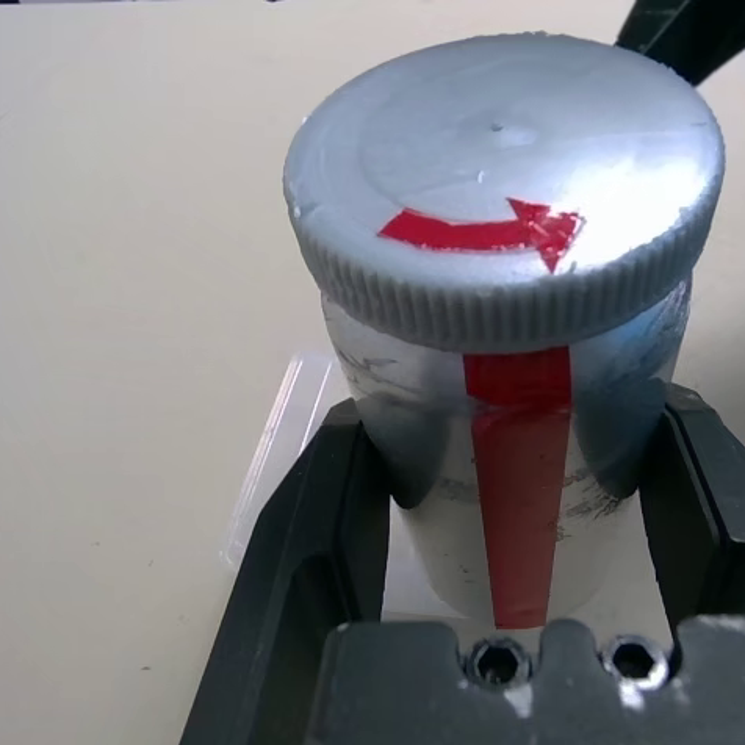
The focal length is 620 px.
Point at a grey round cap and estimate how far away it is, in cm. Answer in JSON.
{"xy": [498, 194], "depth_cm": 6.7}
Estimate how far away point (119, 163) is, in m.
0.415
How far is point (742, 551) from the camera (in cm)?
7.8
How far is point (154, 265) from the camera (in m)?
0.344
